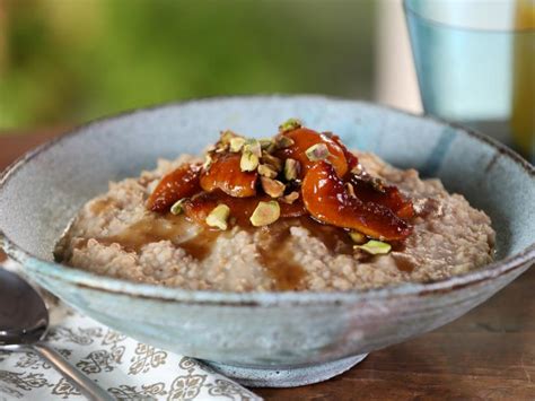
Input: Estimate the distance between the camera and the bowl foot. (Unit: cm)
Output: It's 45.1 centimeters away.
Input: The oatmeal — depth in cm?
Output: The depth is 45.1 centimeters.
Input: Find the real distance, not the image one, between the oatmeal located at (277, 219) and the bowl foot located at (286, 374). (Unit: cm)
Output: Best guess: 5.6 centimeters.
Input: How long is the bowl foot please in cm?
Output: I'd put the bowl foot at 5.9 centimeters.
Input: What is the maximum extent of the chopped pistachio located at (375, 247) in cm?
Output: 1.3 centimeters end to end.
